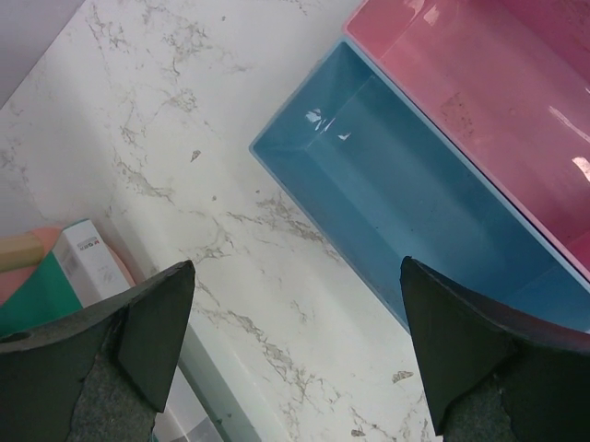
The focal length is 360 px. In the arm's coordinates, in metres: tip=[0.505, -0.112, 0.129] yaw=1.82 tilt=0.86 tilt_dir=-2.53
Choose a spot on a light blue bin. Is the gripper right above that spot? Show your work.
Light blue bin: pixel (371, 170)
Where the gripper would land: (326, 251)
Offset right in the picture ≈ 0.009 m
Offset up in the picture ≈ 0.043 m
Picture right, in the arm's axes = (cos(yaw), sin(yaw)) = (cos(1.82), sin(1.82)) = (-0.247, 0.969)
Picture up, in the arm's axes = (-sin(yaw), cos(yaw)) = (-0.969, -0.247)
Move = offset right × picture right + offset up × picture up = 0.009 × (-0.247, 0.969) + 0.043 × (-0.969, -0.247) = (-0.044, -0.002) m
New position = tip + move = (0.505, -0.112) + (-0.044, -0.002) = (0.461, -0.114) m
Length of the move = √((-0.044)² + (-0.002)²) = 0.044 m
Lined up (within 0.02 m)? 0.044 ≥ 0.02, so no
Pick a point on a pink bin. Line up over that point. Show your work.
Pink bin: pixel (496, 69)
Where the gripper would land: (326, 251)
Offset right in the picture ≈ 0.081 m
Offset up in the picture ≈ 0.099 m
Picture right, in the arm's axes = (cos(yaw), sin(yaw)) = (cos(1.82), sin(1.82)) = (-0.247, 0.969)
Picture up, in the arm's axes = (-sin(yaw), cos(yaw)) = (-0.969, -0.247)
Move = offset right × picture right + offset up × picture up = 0.081 × (-0.247, 0.969) + 0.099 × (-0.969, -0.247) = (-0.116, 0.054) m
New position = tip + move = (0.505, -0.112) + (-0.116, 0.054) = (0.389, -0.058) m
Length of the move = √((-0.116)² + 0.054²) = 0.128 m
Lined up before the move (within 0.02 m)? 0.128 ≥ 0.02, so no
